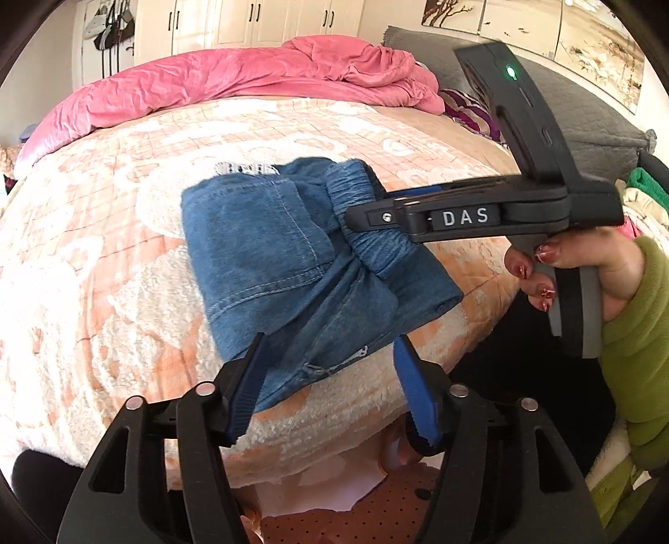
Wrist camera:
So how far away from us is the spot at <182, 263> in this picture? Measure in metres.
Maybe 0.185 metres.

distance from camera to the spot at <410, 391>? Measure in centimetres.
Its depth is about 8.8 centimetres.

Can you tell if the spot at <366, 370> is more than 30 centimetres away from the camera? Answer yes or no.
No

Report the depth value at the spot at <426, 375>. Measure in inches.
Somewhere near 3.3 inches.

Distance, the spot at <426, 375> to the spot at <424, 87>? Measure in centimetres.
133.4 centimetres

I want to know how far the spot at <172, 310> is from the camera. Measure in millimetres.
The depth is 157 millimetres.

